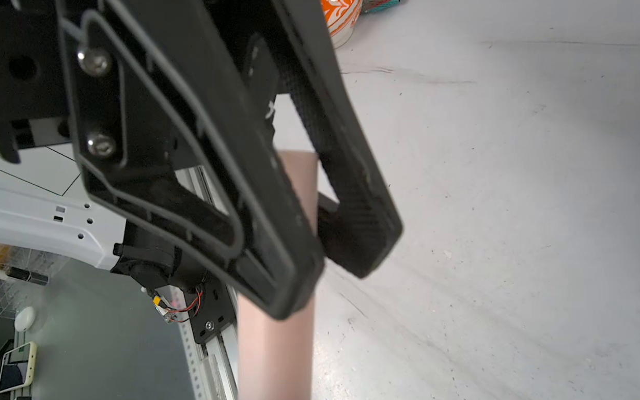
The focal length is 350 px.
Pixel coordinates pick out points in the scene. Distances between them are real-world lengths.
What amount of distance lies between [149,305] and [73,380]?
21.3 centimetres

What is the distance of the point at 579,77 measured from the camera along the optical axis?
37.4 cm

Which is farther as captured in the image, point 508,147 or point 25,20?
point 508,147

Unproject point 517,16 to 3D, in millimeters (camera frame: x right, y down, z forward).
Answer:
(209, -183, 430)

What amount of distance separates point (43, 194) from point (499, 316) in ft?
1.44

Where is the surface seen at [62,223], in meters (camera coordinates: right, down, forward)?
(-0.260, 0.021, 0.317)

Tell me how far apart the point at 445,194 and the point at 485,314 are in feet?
0.39

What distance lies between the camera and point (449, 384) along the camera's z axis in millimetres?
314

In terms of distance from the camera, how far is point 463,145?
1.306 ft

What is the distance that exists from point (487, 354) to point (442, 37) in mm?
344

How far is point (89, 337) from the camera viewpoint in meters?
0.57

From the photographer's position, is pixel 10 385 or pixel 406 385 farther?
pixel 10 385

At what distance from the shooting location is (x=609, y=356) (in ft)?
0.92

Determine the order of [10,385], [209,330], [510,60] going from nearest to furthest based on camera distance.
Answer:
1. [510,60]
2. [209,330]
3. [10,385]

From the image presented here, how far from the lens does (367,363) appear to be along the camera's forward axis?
0.35 meters

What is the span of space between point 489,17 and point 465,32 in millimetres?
27

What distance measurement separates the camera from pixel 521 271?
0.33 m

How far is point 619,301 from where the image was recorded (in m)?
0.29

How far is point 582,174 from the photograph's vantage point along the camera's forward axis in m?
0.34

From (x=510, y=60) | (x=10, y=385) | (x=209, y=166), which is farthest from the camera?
(x=10, y=385)

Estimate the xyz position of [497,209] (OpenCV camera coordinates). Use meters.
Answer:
(0.165, 0.010, 0.357)

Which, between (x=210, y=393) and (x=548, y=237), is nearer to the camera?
(x=548, y=237)

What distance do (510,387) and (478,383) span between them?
0.073 ft
